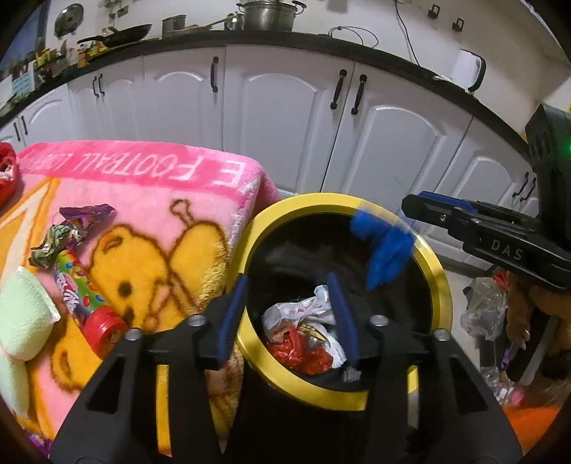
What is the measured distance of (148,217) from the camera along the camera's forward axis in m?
0.17

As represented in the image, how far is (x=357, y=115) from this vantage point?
55.6 centimetres

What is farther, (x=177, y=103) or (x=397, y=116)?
(x=177, y=103)

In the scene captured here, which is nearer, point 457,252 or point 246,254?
point 246,254

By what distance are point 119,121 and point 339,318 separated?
1.23 metres

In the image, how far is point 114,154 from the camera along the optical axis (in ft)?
0.79

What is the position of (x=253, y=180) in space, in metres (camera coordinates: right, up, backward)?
(-0.036, 0.053, -0.245)

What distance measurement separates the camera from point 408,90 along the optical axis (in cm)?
45.0

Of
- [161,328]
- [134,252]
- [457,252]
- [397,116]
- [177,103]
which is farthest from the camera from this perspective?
[457,252]

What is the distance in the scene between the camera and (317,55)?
461 mm

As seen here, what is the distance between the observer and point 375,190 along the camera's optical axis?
714 mm

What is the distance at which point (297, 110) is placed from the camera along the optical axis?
1.963 feet

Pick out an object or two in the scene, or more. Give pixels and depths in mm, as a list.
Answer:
- yellow-rimmed bin [434, 271]: 236 mm

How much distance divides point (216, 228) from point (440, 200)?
7.32 inches

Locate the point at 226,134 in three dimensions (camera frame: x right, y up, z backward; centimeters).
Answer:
(-21.3, 33.2, -72.3)

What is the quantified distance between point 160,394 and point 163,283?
7.8cm

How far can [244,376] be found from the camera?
149 millimetres

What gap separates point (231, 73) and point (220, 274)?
65.7cm
